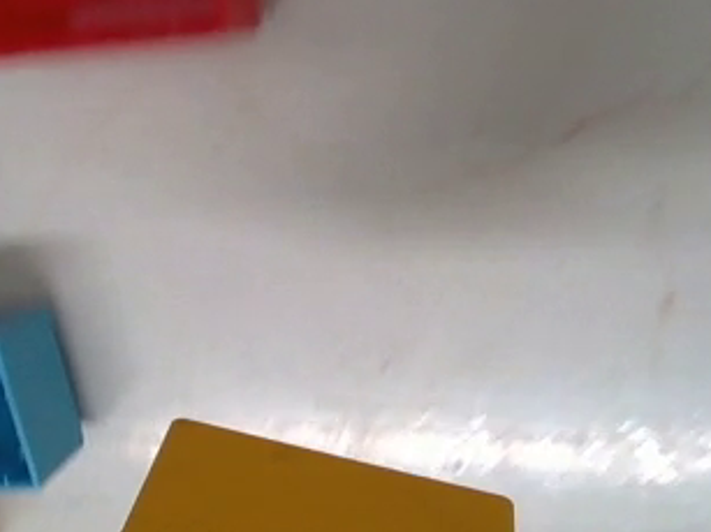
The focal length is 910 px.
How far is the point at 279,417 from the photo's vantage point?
18.2 centimetres

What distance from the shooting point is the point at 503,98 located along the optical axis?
0.156 meters

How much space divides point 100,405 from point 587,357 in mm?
99

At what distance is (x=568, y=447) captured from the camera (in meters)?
0.172

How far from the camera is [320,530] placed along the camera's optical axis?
8.5cm

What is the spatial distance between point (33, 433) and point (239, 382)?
4.1 cm

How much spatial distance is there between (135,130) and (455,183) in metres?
0.061

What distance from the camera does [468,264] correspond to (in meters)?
0.166

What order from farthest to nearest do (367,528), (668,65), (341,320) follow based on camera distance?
(341,320) > (668,65) > (367,528)

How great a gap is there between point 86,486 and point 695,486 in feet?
0.410

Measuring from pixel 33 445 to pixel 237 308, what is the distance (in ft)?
0.154

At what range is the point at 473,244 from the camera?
0.165m

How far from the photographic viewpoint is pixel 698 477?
6.61 inches

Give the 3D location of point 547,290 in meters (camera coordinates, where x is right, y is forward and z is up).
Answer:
(0.034, 0.164, -0.004)

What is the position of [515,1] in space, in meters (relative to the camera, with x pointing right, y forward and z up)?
(0.026, 0.152, 0.043)

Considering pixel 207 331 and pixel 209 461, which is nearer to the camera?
pixel 209 461

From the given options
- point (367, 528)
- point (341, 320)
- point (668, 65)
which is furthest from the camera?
point (341, 320)

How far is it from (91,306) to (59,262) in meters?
0.011

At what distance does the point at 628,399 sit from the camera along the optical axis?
0.547 feet

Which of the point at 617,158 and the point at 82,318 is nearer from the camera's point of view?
the point at 617,158

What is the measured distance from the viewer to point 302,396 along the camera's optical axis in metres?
0.180

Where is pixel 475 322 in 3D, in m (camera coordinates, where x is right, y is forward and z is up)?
(0.022, 0.168, -0.010)

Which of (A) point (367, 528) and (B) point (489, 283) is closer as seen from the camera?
(A) point (367, 528)
